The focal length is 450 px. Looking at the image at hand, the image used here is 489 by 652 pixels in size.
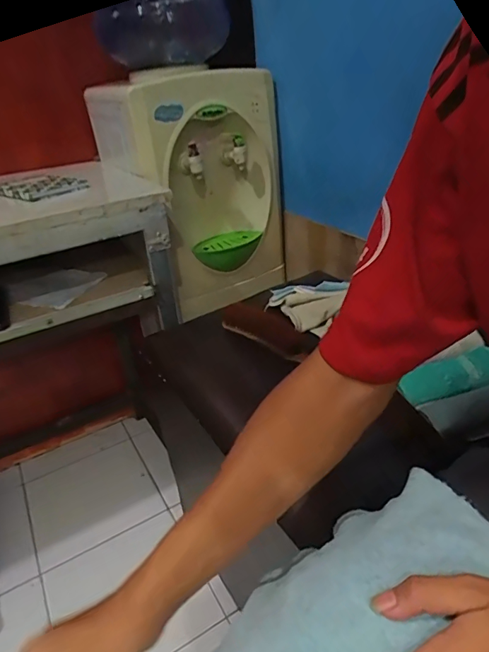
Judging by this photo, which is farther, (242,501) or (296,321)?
(296,321)

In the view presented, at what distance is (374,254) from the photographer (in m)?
0.313

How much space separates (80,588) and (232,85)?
3.638ft

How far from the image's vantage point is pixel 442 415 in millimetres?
490

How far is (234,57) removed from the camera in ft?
3.168

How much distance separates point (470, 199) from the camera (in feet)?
0.793

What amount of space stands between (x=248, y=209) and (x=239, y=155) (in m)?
0.132

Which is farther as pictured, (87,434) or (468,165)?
(87,434)

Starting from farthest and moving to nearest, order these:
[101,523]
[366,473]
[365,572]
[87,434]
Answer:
[87,434] → [101,523] → [366,473] → [365,572]

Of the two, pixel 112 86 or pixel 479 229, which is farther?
pixel 112 86

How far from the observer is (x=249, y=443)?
0.344m

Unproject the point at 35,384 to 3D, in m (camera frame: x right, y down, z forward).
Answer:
(-0.537, 0.150, 1.165)

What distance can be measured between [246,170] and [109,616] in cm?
86.9

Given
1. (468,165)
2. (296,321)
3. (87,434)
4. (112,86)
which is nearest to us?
(468,165)

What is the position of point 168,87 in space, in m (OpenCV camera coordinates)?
(-0.146, -0.459, 0.871)

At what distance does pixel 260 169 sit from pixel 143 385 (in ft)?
2.369

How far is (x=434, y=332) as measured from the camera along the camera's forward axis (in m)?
0.305

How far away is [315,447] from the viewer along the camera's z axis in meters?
0.344

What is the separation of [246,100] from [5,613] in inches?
45.49

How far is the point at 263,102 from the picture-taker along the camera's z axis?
0.942 metres

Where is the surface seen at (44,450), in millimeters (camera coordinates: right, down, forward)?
(-572, 356, 1292)

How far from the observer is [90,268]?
0.893m

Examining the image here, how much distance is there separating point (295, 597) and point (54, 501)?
1055mm
